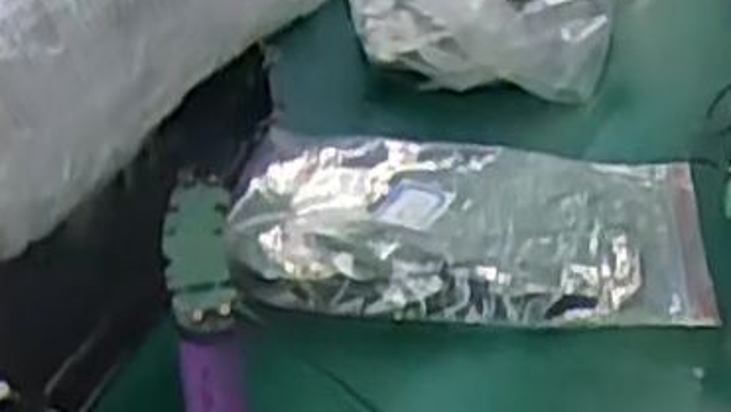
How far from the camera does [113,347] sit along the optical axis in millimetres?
569

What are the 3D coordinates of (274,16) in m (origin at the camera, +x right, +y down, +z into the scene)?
(-0.044, -0.092, 0.655)

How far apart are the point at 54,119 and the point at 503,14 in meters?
0.34

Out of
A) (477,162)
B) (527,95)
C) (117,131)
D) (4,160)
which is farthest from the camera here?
(527,95)

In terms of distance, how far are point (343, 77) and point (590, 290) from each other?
12.64 inches

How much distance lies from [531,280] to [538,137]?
0.799 feet

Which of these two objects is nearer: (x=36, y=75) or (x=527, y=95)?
(x=36, y=75)

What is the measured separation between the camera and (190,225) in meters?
0.54

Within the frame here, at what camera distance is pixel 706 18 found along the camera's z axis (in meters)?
0.93

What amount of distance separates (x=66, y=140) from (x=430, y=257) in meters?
0.18

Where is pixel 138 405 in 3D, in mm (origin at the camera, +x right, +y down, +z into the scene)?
(-95, 84, 564)

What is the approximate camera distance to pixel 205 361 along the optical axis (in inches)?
19.34

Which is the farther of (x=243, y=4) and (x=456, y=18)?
(x=456, y=18)

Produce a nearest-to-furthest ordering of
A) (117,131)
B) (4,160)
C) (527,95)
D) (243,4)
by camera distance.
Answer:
(4,160)
(117,131)
(243,4)
(527,95)

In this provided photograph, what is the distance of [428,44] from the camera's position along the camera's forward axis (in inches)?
31.83

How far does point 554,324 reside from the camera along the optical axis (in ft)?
1.89

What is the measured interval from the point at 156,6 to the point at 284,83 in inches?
11.41

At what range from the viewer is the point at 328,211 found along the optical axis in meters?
0.64

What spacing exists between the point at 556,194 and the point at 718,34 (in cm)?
31.0

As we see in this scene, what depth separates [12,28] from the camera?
0.49m

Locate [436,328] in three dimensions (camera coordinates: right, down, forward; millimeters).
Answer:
(31, 54, 583)

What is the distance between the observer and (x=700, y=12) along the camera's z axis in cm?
93.0
